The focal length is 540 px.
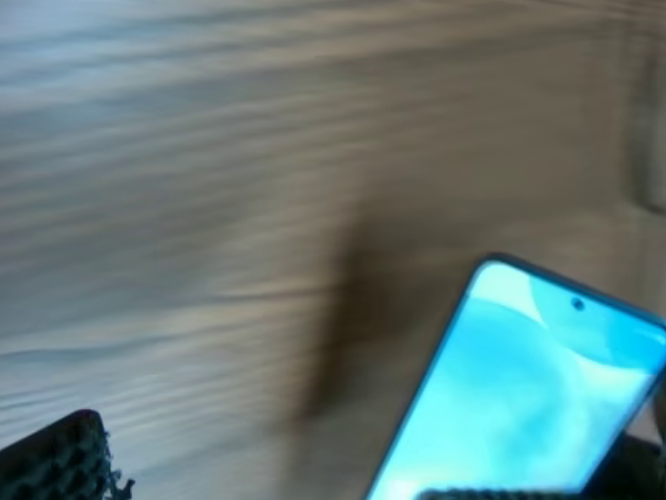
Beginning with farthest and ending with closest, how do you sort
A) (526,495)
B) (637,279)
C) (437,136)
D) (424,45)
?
(637,279), (437,136), (424,45), (526,495)

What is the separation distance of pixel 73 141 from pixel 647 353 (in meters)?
0.199

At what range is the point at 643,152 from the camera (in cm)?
36.0

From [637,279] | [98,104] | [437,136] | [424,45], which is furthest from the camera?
[637,279]

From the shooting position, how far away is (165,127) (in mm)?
190

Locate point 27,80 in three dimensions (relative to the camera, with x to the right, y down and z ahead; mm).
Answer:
(-91, -51, 165)

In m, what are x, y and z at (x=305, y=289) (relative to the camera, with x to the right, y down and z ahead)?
(-0.012, 0.018, 0.243)

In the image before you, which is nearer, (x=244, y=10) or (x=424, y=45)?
(x=244, y=10)

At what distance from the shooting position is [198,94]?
19.2cm

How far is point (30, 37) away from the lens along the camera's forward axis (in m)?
0.162

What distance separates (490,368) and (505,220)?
13.7 cm

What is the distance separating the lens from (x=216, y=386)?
0.235 meters

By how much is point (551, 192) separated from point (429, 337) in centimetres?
11.7

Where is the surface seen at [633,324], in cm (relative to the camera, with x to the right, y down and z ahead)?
(9.8, 2.4, 16.7)

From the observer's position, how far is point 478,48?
0.252 m

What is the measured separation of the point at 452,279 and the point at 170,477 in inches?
6.68

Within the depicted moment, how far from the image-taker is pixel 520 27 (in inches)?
10.29

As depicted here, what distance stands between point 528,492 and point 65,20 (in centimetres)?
22.8

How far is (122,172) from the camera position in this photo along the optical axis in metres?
0.187

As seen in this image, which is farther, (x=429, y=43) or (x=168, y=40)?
(x=429, y=43)

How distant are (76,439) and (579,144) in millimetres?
314

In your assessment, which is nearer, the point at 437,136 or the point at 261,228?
the point at 261,228

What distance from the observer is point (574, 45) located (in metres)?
0.288
